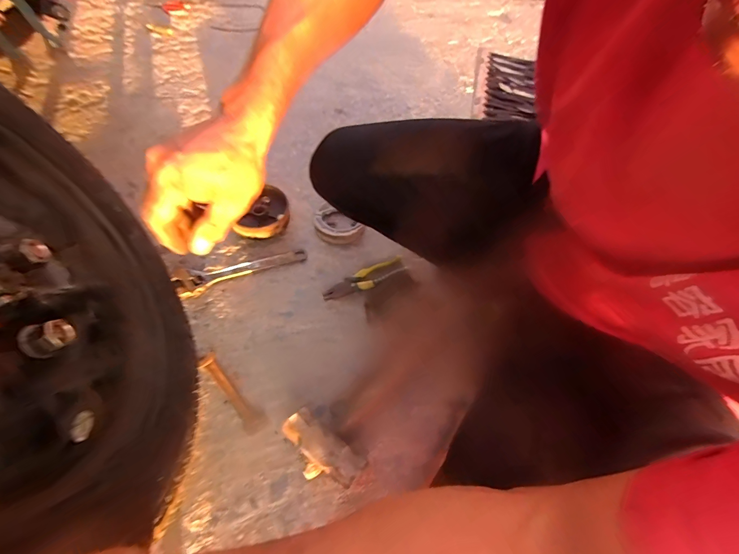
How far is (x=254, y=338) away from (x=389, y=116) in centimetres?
81.1

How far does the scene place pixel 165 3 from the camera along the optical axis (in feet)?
4.680

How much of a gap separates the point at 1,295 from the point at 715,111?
433 mm

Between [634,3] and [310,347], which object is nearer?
[634,3]

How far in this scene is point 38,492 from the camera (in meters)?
0.212

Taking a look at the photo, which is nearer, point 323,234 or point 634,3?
point 634,3

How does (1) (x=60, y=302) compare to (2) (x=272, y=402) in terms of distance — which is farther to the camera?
(2) (x=272, y=402)

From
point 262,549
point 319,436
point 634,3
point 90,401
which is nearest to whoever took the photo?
point 634,3

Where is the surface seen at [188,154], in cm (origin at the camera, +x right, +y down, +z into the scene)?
(-14.7, -9.9, 27.6)

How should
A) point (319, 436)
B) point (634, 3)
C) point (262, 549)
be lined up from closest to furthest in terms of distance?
point (634, 3), point (262, 549), point (319, 436)

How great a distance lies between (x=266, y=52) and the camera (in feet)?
0.948

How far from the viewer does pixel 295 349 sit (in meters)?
0.653

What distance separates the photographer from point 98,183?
1.251 feet

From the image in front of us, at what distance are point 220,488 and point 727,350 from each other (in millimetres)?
620

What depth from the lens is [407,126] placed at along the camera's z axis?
1.699 ft

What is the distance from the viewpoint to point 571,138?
0.889 feet

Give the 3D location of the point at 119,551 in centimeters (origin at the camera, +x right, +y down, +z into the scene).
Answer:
(-14.1, 15.5, 19.3)

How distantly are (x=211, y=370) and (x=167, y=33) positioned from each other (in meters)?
1.360

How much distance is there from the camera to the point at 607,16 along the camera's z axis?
20.8 centimetres

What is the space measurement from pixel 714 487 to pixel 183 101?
1317mm

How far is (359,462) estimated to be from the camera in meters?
0.510

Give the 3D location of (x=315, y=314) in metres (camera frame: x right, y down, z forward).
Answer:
(-0.111, 0.076, 0.691)

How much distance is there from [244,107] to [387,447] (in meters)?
0.539
